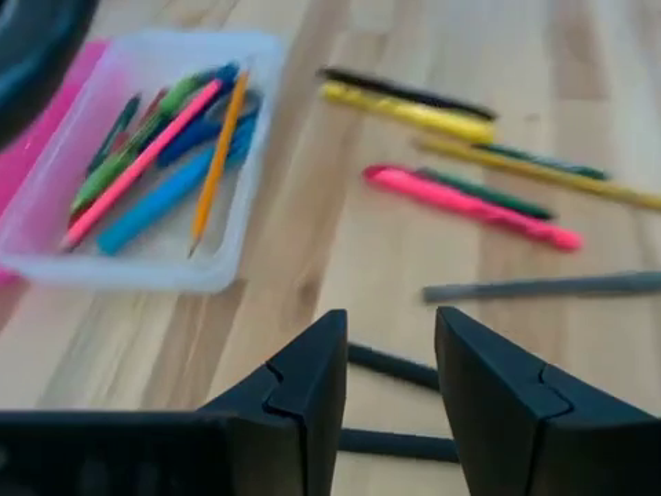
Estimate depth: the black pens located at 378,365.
0.223 m

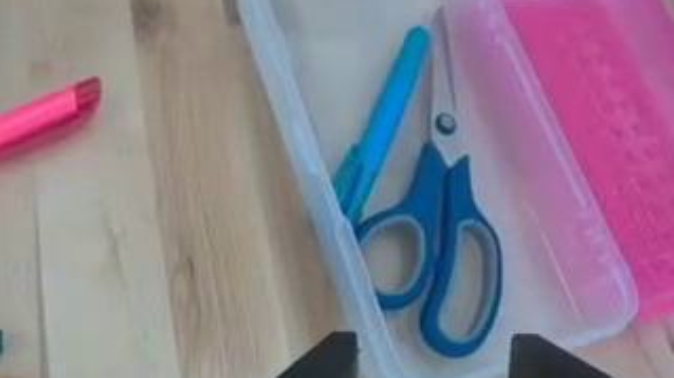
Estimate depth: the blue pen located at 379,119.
0.322 m

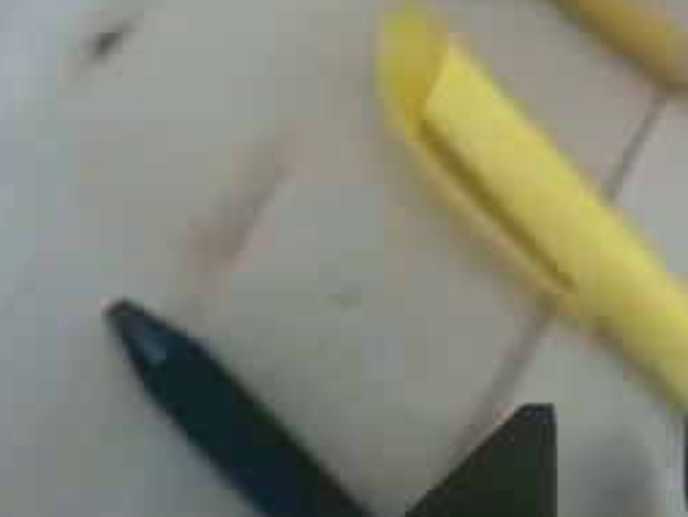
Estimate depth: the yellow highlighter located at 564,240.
0.120 m

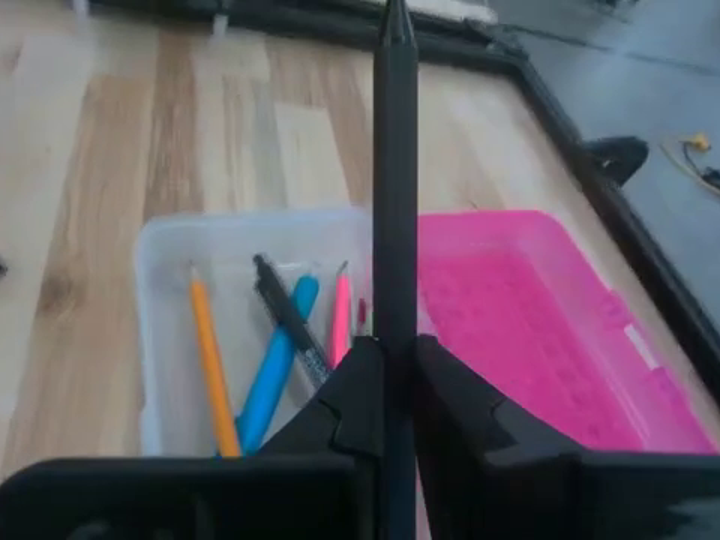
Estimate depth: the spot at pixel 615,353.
0.298 m

